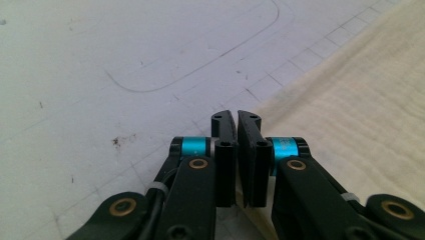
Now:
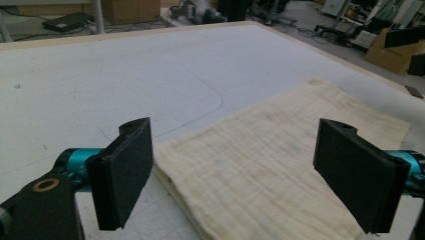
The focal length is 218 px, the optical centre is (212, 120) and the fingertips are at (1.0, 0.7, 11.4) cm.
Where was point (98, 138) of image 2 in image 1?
[106, 86]
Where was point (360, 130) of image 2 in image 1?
out of view
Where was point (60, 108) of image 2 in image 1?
[55, 48]
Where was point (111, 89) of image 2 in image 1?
[118, 12]
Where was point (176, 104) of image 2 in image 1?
[210, 23]
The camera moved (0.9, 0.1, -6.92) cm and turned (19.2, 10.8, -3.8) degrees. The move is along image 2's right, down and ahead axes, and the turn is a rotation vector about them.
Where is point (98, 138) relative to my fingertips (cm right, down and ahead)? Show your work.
Same point in image 1: (106, 86)
Lens distortion: small
With the camera's turn undone = (106, 86) rotated by (-19.2, -10.8, 3.8) degrees = (50, 151)
Parallax in x = 50 - 98 = -48 px
Pixels from centre = 50 - 212 = -162 px
Depth = (focal length * move right - pixels from centre * move ahead) / parallax = (218 * 0.9 - (-162) * (-6.92)) / (-48) = (196.2 - 1121.04) / (-48) = -924.84 / (-48) = 19.3 cm
Right of the camera = (x - centre x) * depth / focal length = (98 - 212) * 19.3 / 218 = -10.1 cm
Down from the camera = (y - centre y) * depth / focal length = (138 - 120) * 19.3 / 218 = 1.6 cm
Offset = (right, down, depth) - fingertips = (-10.1, 1.6, 19.3) - (1.0, 0.7, 11.4) = (-11.1, 0.9, 7.9) cm
Would closing now pinch that exact spot? no
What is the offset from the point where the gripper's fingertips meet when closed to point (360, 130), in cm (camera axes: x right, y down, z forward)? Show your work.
Same point in image 1: out of view, so can't triangulate
Depth by eye ~ 27.5 cm
Right of the camera = (x - centre x) * depth / focal length = (360 - 212) * 27.5 / 218 = 18.7 cm
Down from the camera = (y - centre y) * depth / focal length = (130 - 120) * 27.5 / 218 = 1.3 cm
Offset = (right, down, depth) - fingertips = (18.7, 1.3, 27.5) - (1.0, 0.7, 11.4) = (17.7, 0.6, 16.1) cm
Would closing now pinch that exact spot? no
